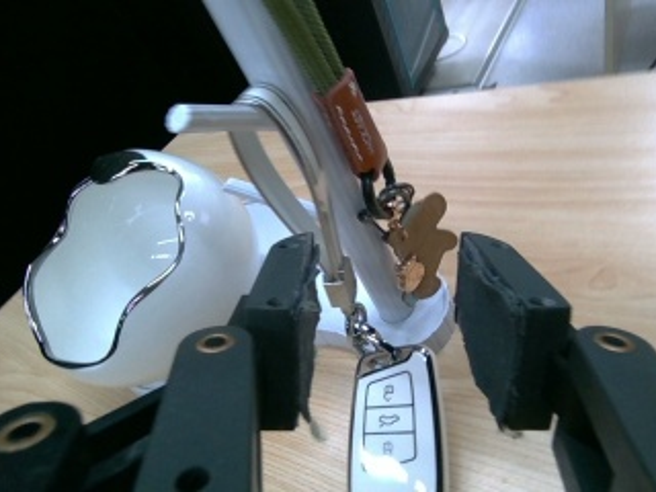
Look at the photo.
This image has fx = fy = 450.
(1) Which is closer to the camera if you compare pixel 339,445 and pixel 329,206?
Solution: pixel 329,206
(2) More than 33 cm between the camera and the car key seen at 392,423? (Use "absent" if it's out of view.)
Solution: no
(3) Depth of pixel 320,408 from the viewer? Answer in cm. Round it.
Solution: 23
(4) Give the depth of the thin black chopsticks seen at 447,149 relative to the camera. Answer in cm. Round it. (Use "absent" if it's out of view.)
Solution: absent
